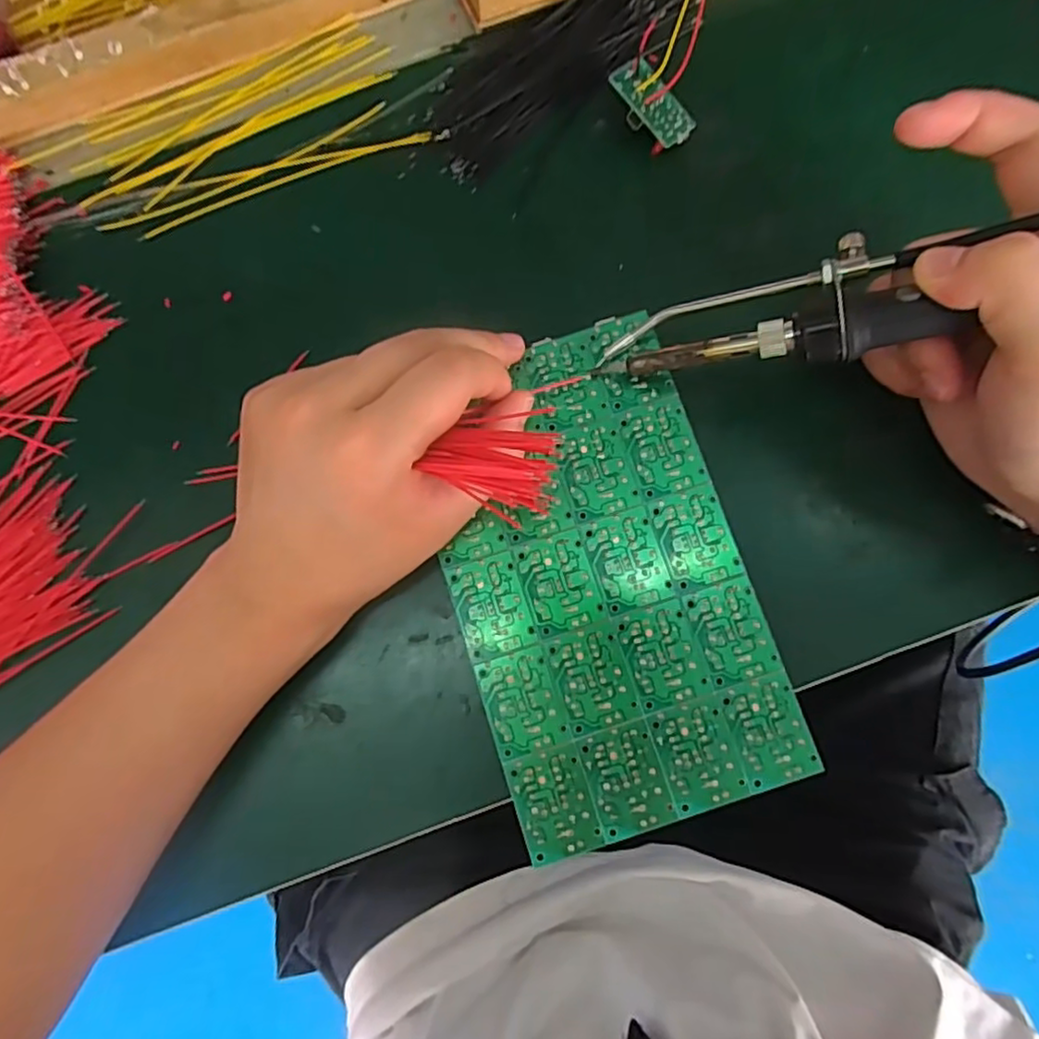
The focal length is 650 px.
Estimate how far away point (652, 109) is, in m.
0.26
